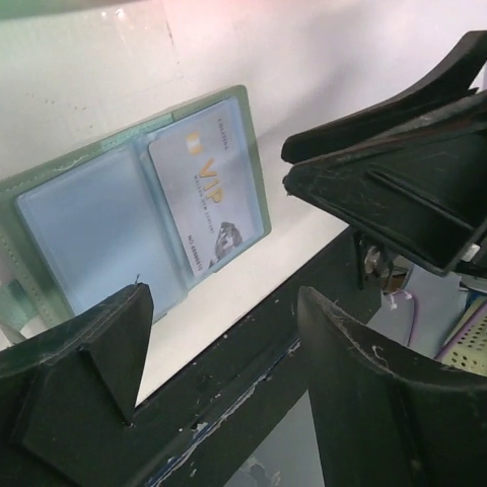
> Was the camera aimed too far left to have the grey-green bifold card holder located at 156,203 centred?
no
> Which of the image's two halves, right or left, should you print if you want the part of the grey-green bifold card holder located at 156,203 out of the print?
right
